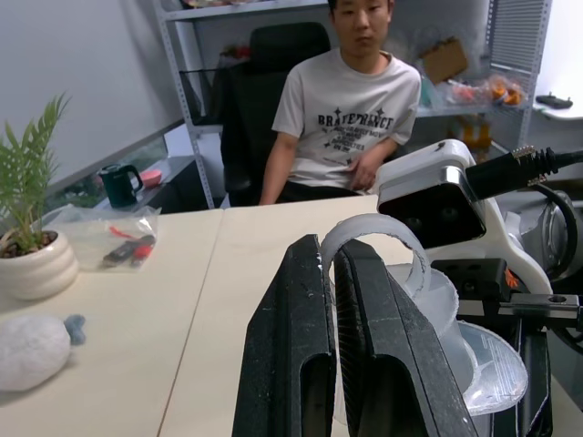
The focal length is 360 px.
Distance from the surface at (22,309) to the surface at (452,157)? Answer in m.
Answer:
0.598 meters.
From where the camera stands, is the surface at (34,371) or the surface at (452,157) closer?
Answer:
The surface at (452,157).
is the surface at (507,368) more distant from the lens than the surface at (66,237)
Answer:
No.
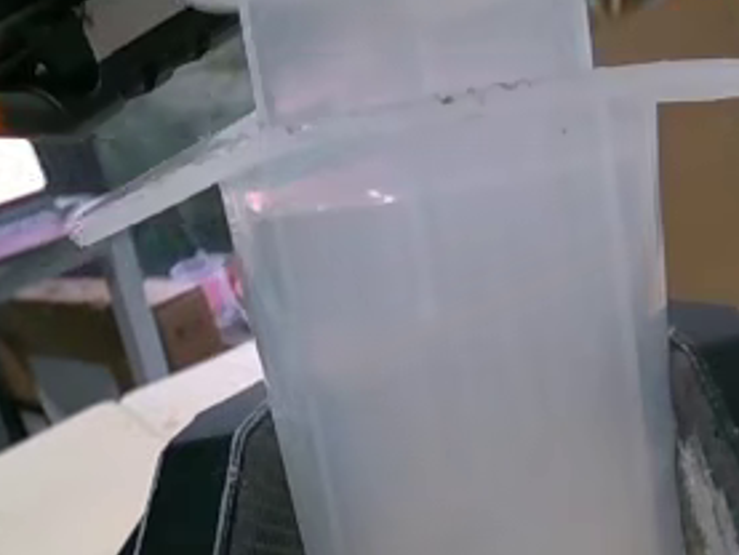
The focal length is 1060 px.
Distance from the surface at (198,518) to the surface at (662,438)? Answer in m.
Answer:
0.038 meters.
is the surface at (198,518) more distant from the lens than the surface at (105,420)
Answer:
No.
